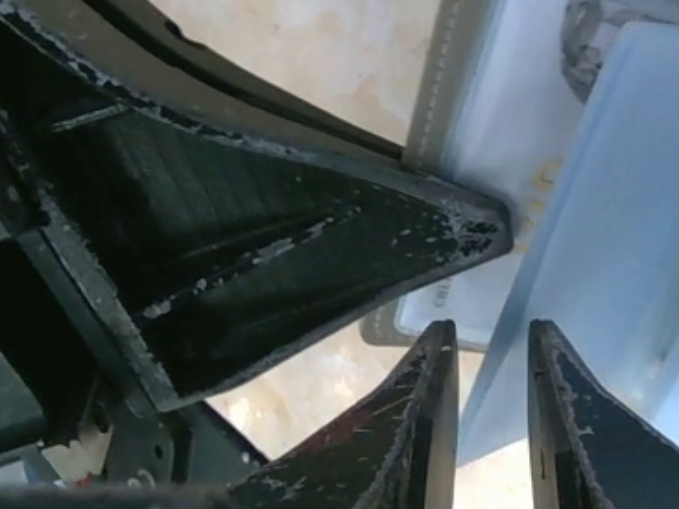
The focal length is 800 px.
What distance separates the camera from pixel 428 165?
174mm

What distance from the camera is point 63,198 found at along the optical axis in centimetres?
15.4

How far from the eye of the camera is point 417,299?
204 mm

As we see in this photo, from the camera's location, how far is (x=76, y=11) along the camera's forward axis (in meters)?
0.148

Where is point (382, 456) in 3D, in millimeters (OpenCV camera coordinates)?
(5, 21, 86)

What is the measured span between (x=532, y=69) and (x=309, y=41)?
0.121m

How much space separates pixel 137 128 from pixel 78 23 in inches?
0.82

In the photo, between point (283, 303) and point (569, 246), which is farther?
point (283, 303)

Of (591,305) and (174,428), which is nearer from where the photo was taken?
(591,305)

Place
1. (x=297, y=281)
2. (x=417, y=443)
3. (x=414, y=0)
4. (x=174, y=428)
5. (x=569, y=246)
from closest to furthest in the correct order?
(x=417, y=443), (x=569, y=246), (x=297, y=281), (x=414, y=0), (x=174, y=428)

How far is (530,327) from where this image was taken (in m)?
0.138

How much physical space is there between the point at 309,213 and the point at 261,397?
170 mm

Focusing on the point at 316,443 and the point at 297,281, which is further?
the point at 297,281

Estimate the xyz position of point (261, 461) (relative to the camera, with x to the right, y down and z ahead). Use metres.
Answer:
(-0.029, 0.083, 0.335)

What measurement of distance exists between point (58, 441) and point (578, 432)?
0.103 meters

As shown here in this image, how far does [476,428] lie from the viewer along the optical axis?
0.160 m

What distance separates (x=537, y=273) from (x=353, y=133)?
0.055 meters

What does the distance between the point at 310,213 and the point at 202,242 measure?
22 mm

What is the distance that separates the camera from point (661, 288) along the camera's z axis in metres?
0.163

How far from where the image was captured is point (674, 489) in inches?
2.77

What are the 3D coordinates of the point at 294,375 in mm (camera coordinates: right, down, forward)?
(-15, 45, 308)

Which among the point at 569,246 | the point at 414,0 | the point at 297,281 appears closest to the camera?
the point at 569,246

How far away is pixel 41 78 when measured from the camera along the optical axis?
14.8 cm
